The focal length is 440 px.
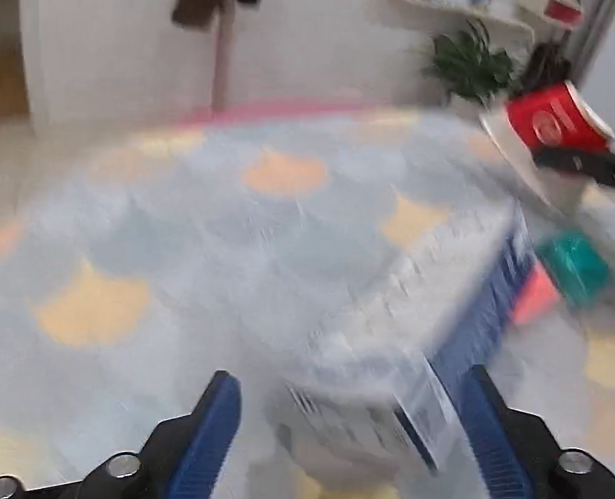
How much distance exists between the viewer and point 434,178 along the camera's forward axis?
326 mm

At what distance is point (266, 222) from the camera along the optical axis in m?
0.266

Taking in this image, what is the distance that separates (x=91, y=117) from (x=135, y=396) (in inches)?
67.13

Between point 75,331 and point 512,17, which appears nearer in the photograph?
point 75,331

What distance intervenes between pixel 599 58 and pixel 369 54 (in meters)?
1.503

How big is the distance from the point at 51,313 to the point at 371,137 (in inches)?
10.54

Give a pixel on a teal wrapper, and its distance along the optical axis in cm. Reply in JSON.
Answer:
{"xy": [574, 258], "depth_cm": 24.8}

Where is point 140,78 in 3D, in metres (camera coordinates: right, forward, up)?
(-0.659, 1.547, 0.661)

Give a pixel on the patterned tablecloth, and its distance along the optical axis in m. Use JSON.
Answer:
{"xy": [180, 251], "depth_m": 0.240}

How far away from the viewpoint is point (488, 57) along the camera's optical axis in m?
1.818

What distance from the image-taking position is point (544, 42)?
7.191ft

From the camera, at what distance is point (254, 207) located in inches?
10.77

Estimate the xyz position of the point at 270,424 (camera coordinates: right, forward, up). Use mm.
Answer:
(-17, 183, -76)

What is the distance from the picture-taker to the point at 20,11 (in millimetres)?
1150

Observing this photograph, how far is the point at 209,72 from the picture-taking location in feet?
5.404

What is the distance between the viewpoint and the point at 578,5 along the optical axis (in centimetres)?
194.7

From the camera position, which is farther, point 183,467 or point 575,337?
point 575,337

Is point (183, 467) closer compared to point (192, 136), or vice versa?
point (183, 467)

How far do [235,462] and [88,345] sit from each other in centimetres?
8.9
